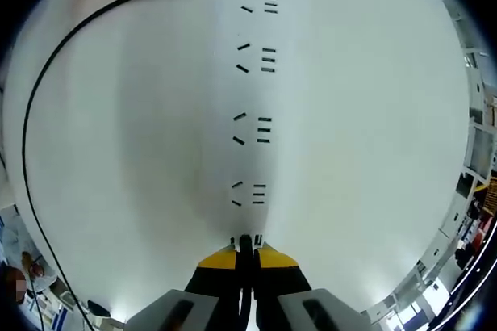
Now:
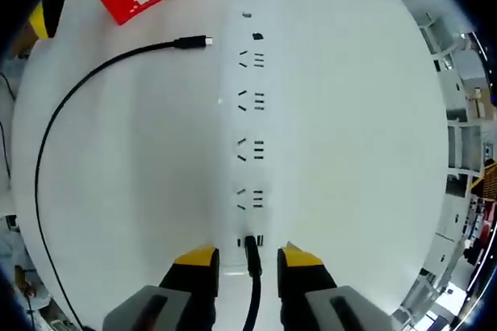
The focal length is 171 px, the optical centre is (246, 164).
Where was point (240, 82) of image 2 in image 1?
[241, 32]
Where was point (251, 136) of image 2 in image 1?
[254, 110]
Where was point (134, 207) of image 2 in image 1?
[112, 198]
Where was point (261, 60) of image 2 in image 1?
[274, 5]
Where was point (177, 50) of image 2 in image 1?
out of view
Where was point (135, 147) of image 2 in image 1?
[104, 127]
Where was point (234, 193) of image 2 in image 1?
[227, 186]
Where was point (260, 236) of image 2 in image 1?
[258, 236]
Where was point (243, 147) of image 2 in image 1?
[241, 125]
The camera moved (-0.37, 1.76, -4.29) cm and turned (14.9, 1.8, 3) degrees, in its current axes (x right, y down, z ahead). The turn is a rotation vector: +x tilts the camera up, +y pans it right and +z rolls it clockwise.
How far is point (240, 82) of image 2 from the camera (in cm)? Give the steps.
Same point in image 1: (241, 32)
Lens distortion: too large to triangulate
Estimated depth ≈ 13.8 cm
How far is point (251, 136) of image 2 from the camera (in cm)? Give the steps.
Same point in image 1: (254, 110)
Lens distortion: small
Without the rotation = (254, 110) rotated by (-14.9, -1.8, -3) degrees = (247, 156)
Disparity in y = 156 − 136 = 20 px
Pixels from centre = 156 − 164 = -8 px
Depth = (focal length × move down − pixels from centre × move ahead) ÷ disparity = (171 × 1.76 − (-8) × (-4.29)) ÷ 20 = (300.96 − 34.32) ÷ 20 = 266.64 ÷ 20 = 13.3 cm
